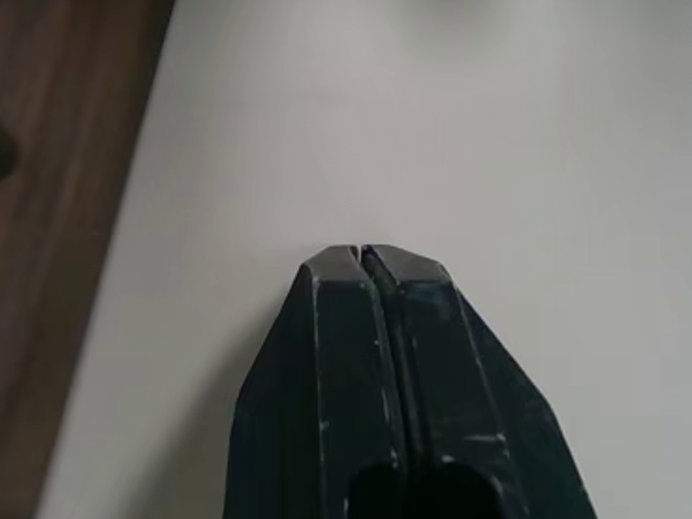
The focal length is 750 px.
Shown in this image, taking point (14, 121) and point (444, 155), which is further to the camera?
point (444, 155)

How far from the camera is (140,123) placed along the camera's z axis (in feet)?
0.39

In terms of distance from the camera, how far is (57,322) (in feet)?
0.31

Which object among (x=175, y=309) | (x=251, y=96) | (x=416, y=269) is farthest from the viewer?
(x=251, y=96)

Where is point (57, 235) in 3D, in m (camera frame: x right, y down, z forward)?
(-0.039, -0.003, 0.096)

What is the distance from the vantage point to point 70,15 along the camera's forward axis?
110 mm

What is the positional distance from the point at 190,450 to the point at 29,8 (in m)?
0.07

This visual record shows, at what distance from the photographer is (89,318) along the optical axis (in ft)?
0.34

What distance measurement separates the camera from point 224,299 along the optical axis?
10.6 cm

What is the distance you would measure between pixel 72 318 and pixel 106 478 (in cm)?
2.2

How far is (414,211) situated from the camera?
11.7 cm

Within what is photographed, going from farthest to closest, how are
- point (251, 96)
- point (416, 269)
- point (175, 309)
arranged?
point (251, 96) > point (175, 309) > point (416, 269)

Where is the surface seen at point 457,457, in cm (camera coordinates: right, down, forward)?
(0.9, 1.6, 6.3)

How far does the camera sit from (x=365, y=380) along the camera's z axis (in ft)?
0.22

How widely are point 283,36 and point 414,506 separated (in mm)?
94

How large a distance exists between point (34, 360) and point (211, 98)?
5.6cm

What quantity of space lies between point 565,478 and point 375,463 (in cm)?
1.6

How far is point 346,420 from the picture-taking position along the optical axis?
6.4 cm

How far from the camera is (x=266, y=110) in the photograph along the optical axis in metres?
0.13

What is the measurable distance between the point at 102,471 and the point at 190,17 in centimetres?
8.2

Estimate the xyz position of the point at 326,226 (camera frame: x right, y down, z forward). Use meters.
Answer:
(-0.003, -0.005, 0.110)

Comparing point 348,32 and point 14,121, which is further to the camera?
point 348,32
